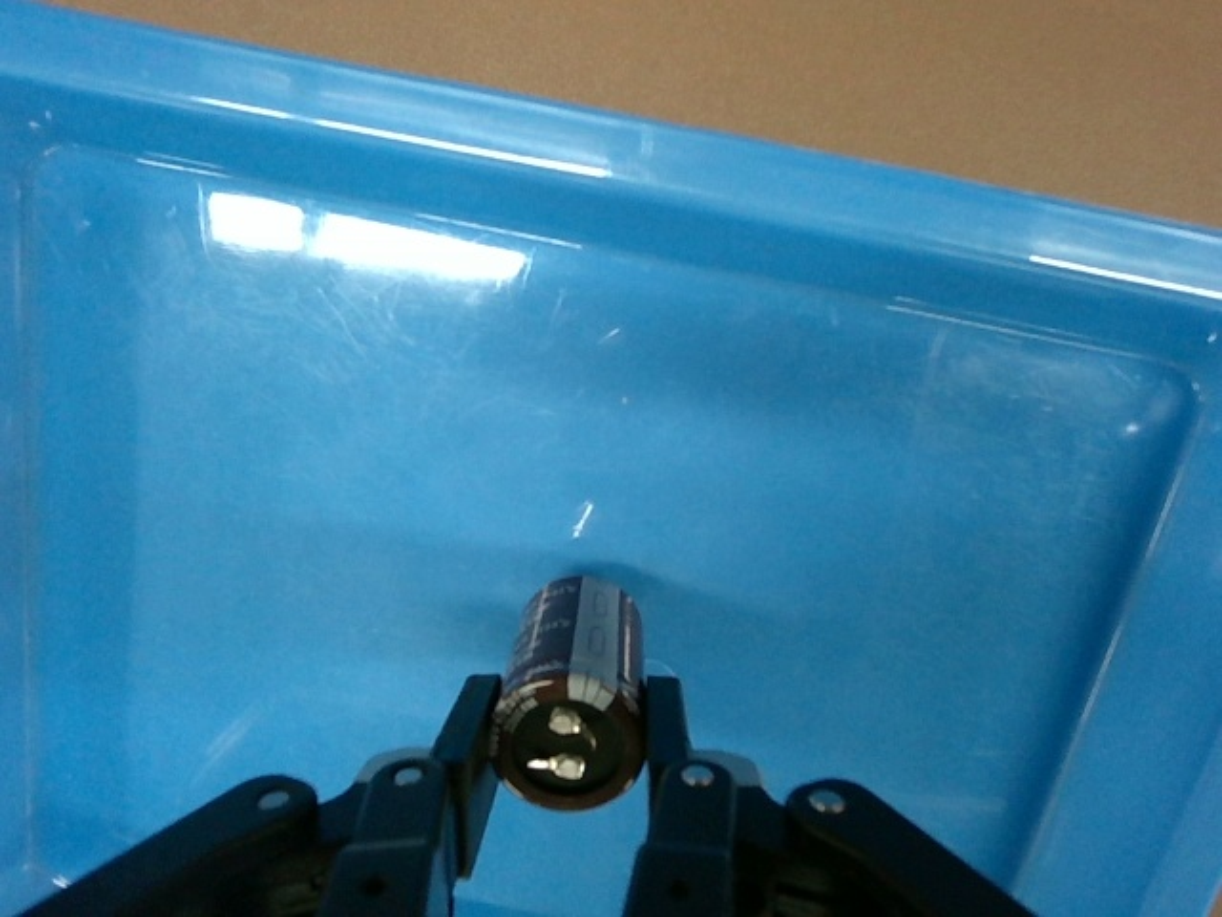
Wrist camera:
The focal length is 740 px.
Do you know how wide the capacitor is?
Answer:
0.026 meters
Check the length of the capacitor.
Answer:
0.049 meters
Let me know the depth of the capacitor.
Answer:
0.132 meters
